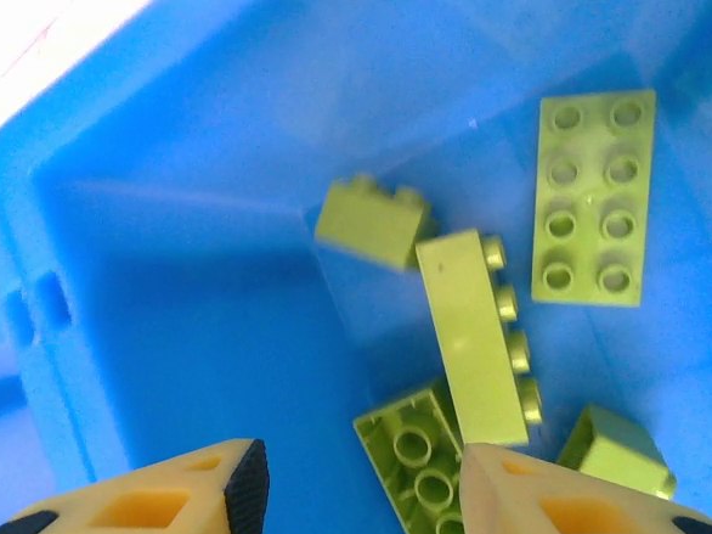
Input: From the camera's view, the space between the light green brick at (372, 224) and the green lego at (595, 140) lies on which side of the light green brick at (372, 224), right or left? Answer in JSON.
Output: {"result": "right"}
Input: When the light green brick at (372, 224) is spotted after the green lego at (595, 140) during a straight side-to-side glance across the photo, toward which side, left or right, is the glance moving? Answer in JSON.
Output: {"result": "left"}
